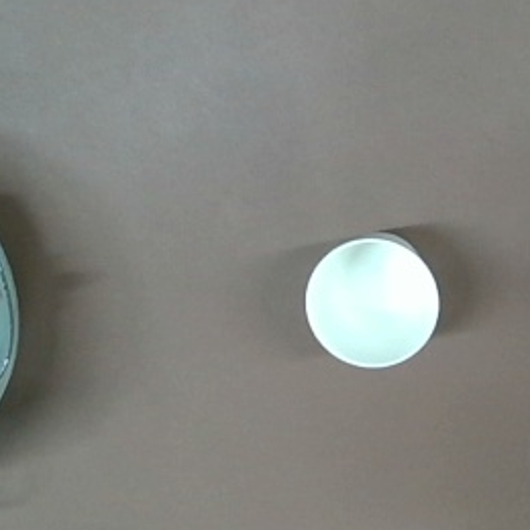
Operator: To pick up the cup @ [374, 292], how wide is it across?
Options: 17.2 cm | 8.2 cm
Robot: 8.2 cm
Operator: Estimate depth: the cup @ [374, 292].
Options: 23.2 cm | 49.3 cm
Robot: 49.3 cm
